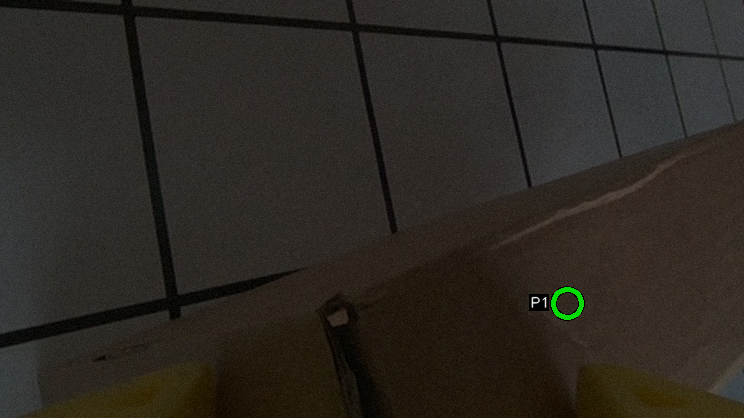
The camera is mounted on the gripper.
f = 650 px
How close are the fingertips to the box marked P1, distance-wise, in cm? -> 2.9 centimeters
